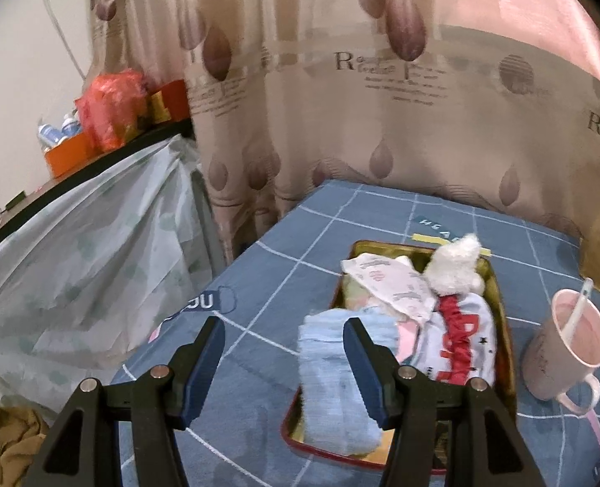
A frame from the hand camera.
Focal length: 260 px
Of the tin at x=499, y=298 and the blue towel at x=330, y=382, the camera is farther from the tin.
Point x=327, y=40 is at a depth of 39.4 cm.
Point x=280, y=409 has a depth from the camera of 18.9 cm.
